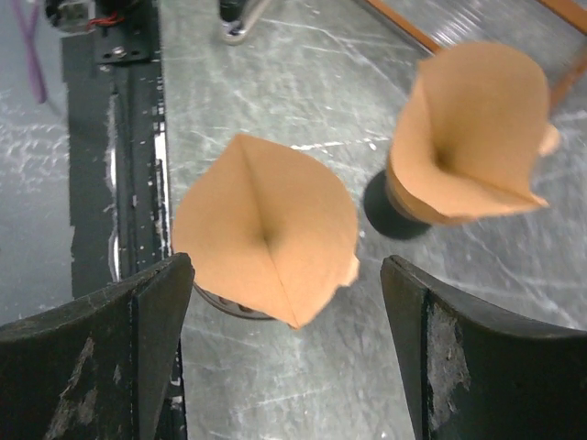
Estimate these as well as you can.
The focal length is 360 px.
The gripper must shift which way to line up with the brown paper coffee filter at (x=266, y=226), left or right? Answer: left
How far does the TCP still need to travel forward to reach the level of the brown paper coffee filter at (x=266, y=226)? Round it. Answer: approximately 9 centimetres
